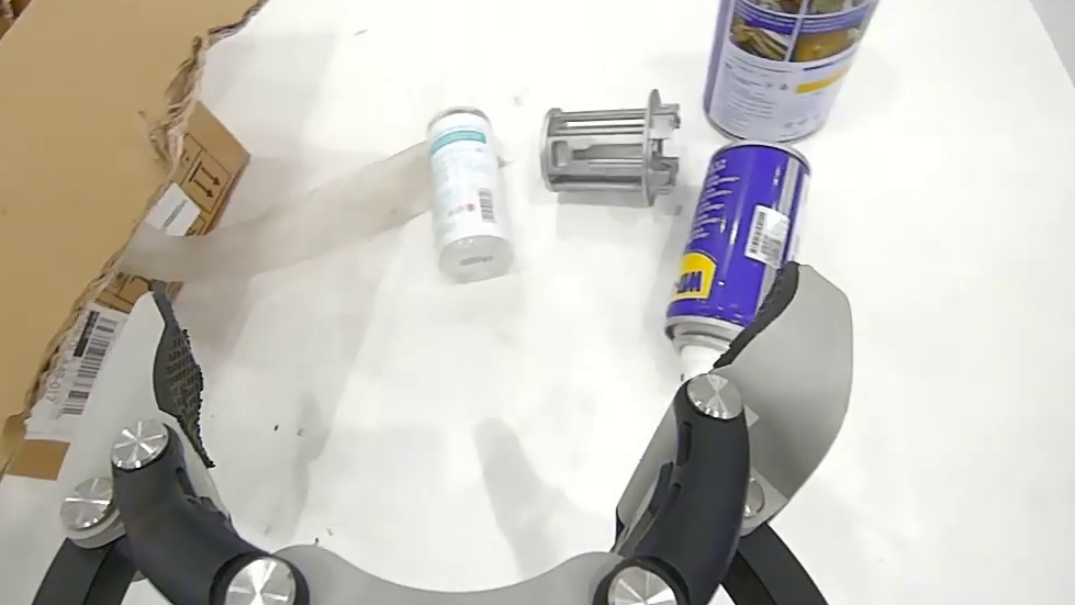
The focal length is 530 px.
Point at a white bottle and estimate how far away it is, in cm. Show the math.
Pixel: (470, 194)
Edge pixels: (453, 109), (480, 280)
Size in pixels = √((480 - 453)² + (280 - 109)²) = 173 px
Physical size ≈ 10.0 cm
Distance = focal length · physical size / size in pixels = 530 · 10.0 / 173 = 30.6 cm
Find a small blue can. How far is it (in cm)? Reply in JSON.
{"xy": [737, 242], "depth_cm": 21.4}
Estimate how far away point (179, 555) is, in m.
0.065
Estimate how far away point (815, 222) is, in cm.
25.2
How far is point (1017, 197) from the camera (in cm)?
22.7
